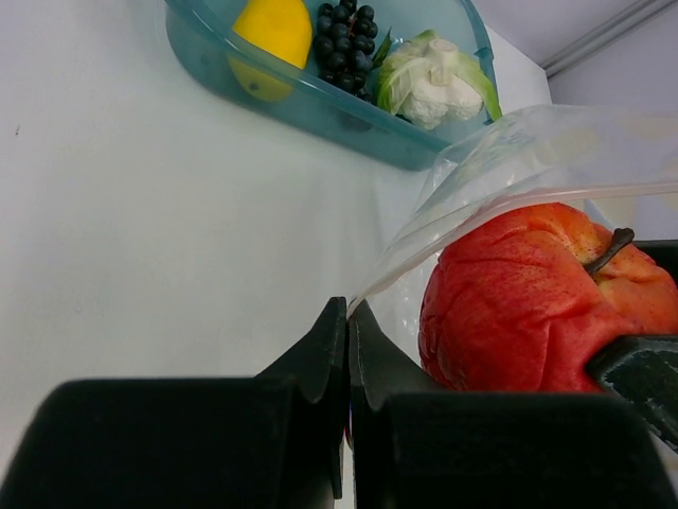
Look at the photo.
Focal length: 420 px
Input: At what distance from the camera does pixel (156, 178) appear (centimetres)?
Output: 29.3 centimetres
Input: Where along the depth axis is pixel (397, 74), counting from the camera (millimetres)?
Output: 413 millimetres
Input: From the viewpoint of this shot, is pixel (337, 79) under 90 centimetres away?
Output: yes
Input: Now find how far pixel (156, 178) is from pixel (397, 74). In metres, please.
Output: 0.256 metres
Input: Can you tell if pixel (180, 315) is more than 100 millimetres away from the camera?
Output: yes
